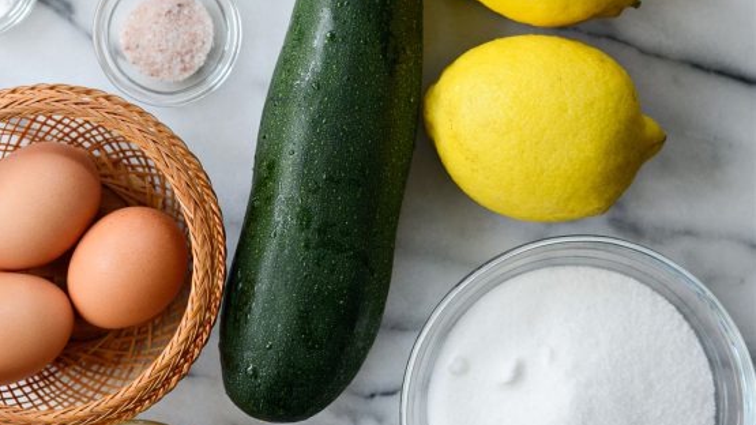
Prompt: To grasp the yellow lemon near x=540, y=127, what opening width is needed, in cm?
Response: 7.0

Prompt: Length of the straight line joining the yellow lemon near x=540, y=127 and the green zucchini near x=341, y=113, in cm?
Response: 7.7

